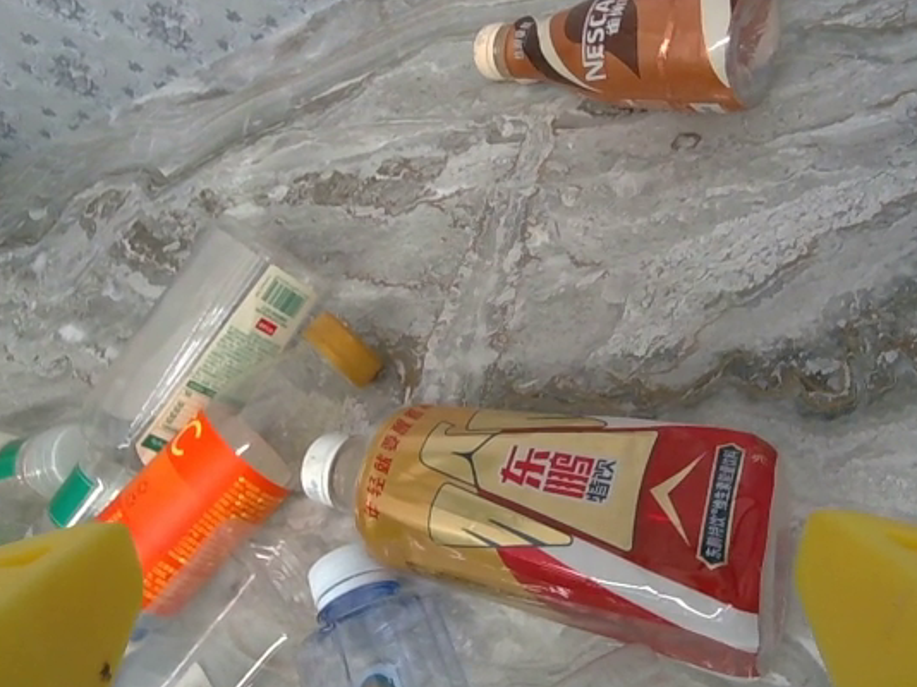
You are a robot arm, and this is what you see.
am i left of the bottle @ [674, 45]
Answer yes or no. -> Yes
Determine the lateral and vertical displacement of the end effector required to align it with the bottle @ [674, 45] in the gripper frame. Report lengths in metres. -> 0.092 metres to the right / 0.046 metres up
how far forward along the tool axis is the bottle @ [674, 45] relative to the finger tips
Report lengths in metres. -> 0.237 metres
